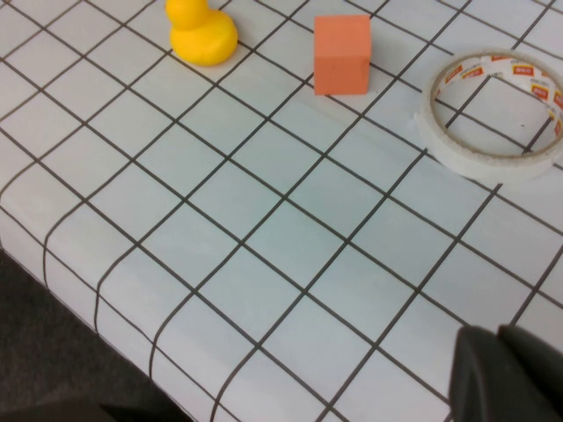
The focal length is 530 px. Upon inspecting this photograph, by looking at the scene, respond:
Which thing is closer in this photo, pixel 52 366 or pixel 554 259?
pixel 554 259

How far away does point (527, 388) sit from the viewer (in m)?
0.086

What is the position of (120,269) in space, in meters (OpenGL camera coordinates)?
(-0.089, -0.031, -0.310)

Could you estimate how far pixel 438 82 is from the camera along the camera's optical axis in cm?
34.0

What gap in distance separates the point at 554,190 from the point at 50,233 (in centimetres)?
30.4

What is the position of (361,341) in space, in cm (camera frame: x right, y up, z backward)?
(4.6, -6.7, -28.4)

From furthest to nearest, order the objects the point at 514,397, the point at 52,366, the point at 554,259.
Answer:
1. the point at 52,366
2. the point at 554,259
3. the point at 514,397

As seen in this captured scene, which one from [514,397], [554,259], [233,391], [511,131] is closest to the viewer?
[514,397]

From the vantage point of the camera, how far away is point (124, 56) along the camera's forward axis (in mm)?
390

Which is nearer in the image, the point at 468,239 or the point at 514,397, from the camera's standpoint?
the point at 514,397

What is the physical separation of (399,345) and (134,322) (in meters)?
0.146

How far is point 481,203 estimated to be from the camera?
0.318 m

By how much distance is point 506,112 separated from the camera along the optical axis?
1.141 feet

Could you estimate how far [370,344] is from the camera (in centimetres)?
28.3

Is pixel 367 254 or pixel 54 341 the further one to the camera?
pixel 54 341

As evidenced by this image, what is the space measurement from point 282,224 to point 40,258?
0.151m

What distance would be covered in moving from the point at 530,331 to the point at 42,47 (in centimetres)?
37.7

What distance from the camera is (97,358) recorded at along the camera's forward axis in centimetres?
98.2

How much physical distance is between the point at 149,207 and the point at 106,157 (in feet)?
0.166

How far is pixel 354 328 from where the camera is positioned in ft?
0.944

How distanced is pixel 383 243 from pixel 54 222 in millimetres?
200

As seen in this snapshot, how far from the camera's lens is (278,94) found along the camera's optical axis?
366 mm

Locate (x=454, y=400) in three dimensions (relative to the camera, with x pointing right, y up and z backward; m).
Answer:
(0.038, -0.039, -0.115)
